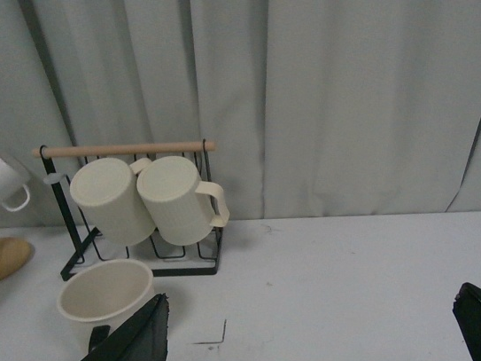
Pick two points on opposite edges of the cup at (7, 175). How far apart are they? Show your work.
Physical size ≈ 8.1 cm
Edges: (7, 154), (7, 210)
Size in pixels = 210 - 154 = 56 px
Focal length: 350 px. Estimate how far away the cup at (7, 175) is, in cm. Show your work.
Distance from the camera = focal length * physical size / size in pixels = 350 * 8.1 / 56 = 50.6 cm
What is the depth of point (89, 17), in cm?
42.9
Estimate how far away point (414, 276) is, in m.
0.50
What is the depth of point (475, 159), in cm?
56.3
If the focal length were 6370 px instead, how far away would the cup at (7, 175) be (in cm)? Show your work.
Distance from the camera = focal length * physical size / size in pixels = 6370 * 8.1 / 56 = 921.4 cm
